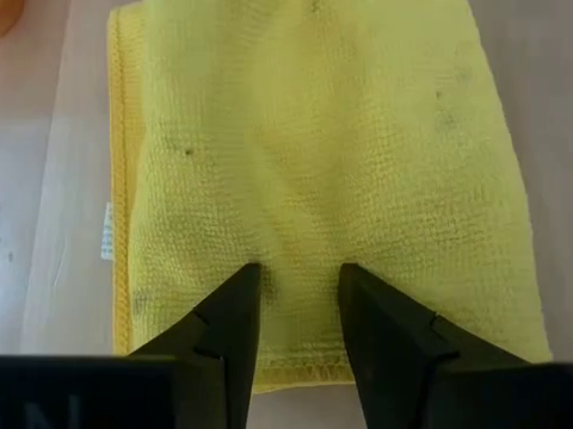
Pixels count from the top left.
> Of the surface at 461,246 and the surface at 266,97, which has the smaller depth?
It's the surface at 461,246.
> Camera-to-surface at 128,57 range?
Looks like 6.0 inches.
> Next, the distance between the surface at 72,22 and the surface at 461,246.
That's roughly 8.0 inches.
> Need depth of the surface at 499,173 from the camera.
It's 3.9 inches away.
